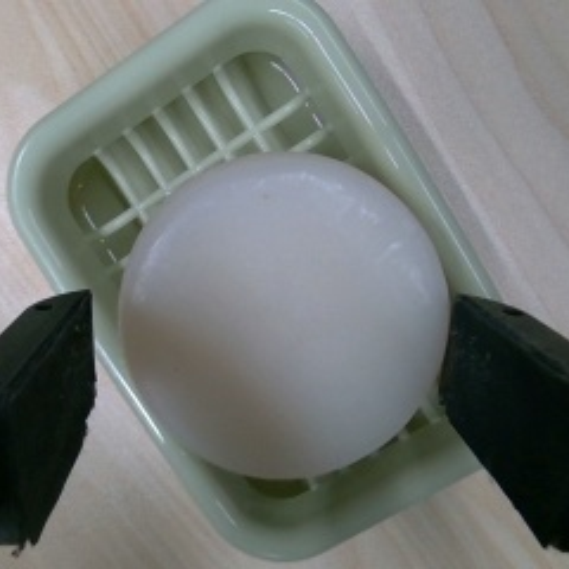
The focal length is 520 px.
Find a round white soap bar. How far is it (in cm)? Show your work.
Pixel: (285, 292)
Edge pixels: (284, 155), (284, 477)
Apparent span = 477 − 155 = 322 px
Physical span ≈ 6.3 cm
Distance from the camera = focal length × physical span ÷ apparent span = 520 × 6.3 ÷ 322 = 10.2 cm
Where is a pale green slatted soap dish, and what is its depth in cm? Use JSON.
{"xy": [247, 84], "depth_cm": 12.8}
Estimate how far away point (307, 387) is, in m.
0.098
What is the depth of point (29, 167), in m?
0.116
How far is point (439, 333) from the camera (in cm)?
9.1
